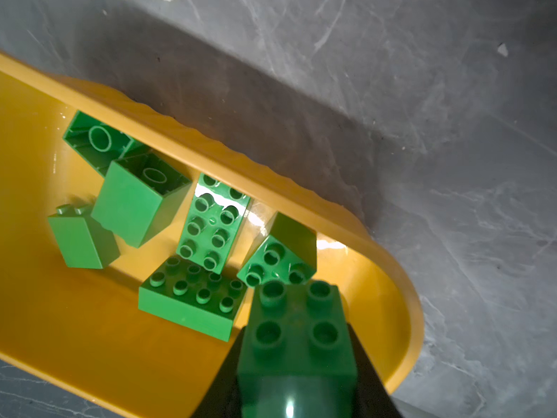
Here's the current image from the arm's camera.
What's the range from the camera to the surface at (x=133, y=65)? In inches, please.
approx. 5.7in
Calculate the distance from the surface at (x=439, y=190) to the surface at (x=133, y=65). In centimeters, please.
approx. 19.7cm
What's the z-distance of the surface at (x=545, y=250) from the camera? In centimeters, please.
approx. 14.1cm
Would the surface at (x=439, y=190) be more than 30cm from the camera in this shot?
no
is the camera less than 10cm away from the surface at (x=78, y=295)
no
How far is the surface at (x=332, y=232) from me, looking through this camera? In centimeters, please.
approx. 8.7cm
